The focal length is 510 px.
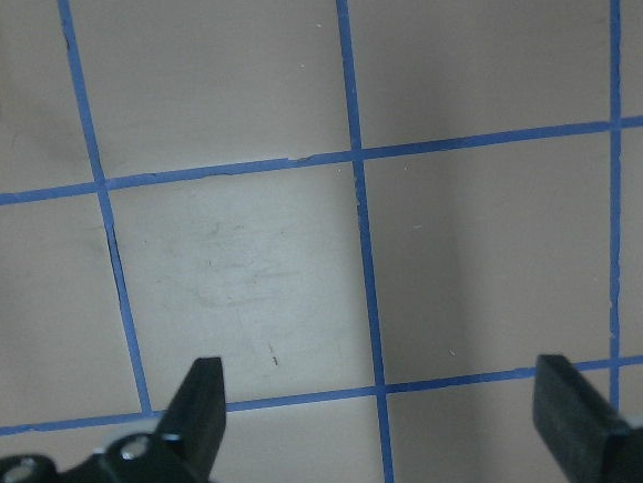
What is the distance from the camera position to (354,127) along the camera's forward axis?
46.7cm

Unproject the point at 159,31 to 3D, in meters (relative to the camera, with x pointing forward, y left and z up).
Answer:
(0.454, 0.142, 0.183)

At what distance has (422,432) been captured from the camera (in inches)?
20.11

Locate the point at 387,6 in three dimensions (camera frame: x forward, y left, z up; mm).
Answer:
(452, -58, 207)

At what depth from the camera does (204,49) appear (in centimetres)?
45.6

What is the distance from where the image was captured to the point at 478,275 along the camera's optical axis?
489 mm

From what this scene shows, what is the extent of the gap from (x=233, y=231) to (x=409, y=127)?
0.620 feet

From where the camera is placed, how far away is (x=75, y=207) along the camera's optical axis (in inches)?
18.89

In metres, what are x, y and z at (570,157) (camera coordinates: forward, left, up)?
(0.477, -0.234, 0.079)

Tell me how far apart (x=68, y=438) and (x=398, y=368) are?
33.3 centimetres

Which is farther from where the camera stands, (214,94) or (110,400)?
(110,400)

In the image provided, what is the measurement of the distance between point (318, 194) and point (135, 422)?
0.29m

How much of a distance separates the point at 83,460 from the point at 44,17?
1.367 ft

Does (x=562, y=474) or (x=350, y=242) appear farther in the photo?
(x=562, y=474)

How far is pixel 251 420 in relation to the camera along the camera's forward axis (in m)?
0.51

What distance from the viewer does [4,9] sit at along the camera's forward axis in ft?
1.48

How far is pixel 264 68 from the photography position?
18.05 inches

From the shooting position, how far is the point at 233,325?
49.6cm

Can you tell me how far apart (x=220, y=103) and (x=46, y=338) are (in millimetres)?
278

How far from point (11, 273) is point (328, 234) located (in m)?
0.30
